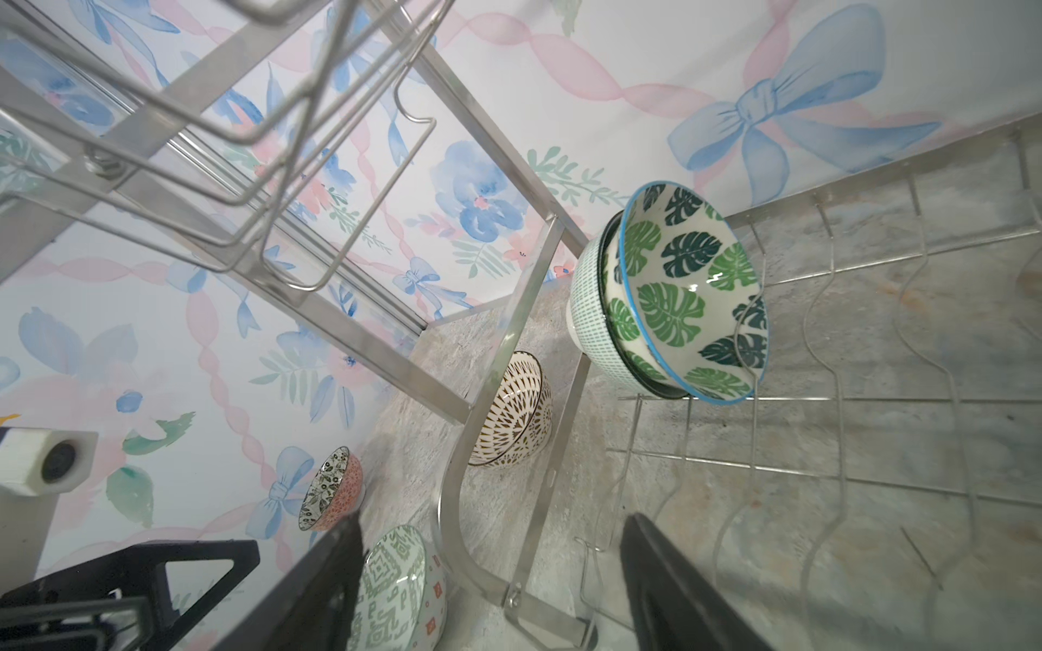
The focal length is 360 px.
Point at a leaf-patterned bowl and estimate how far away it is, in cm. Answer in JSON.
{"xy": [689, 274], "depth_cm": 25.1}
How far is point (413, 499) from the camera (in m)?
0.47
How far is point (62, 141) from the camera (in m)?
0.12
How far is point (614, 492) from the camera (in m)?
0.28
